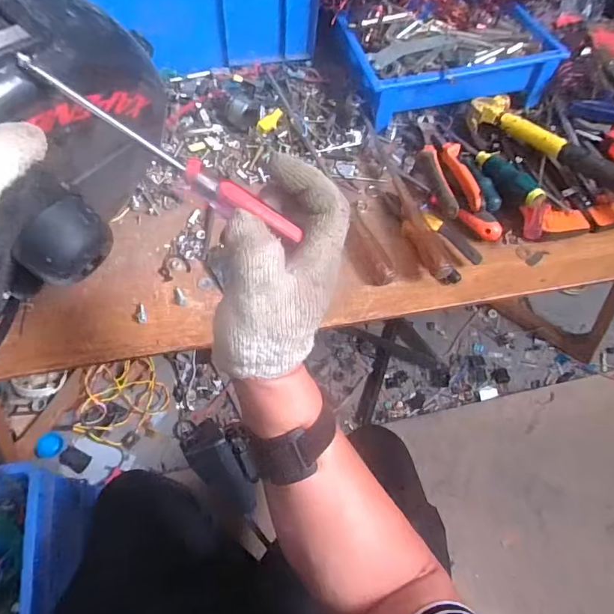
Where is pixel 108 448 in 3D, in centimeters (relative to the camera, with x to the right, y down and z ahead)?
(-48.8, 34.8, 114.0)

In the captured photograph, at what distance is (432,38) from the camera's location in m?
0.696

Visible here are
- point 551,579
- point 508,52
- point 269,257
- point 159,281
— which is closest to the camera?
point 269,257

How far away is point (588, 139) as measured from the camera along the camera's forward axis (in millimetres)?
690

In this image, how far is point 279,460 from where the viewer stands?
0.312 metres

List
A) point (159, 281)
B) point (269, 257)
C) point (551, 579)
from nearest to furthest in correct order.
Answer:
point (269, 257) → point (159, 281) → point (551, 579)

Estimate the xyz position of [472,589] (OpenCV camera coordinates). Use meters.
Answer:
(0.407, 0.696, 1.142)

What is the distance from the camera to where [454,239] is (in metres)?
0.596

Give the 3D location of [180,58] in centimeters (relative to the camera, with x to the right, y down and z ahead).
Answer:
(-19.5, -38.2, 70.4)

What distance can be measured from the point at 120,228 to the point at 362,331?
90.9 cm

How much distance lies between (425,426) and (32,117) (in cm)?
119.9

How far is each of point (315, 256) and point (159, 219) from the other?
383 mm

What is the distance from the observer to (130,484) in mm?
633

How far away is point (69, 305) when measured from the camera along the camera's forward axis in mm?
528

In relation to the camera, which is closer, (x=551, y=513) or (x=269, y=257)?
(x=269, y=257)

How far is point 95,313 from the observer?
527mm

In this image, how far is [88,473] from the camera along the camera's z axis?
1.132 meters

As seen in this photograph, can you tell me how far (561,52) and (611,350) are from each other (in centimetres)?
128.7

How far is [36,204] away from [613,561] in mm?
1414

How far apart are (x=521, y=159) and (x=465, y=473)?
2.809ft

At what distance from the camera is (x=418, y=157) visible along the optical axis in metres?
0.656

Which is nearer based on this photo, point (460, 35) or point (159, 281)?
point (159, 281)
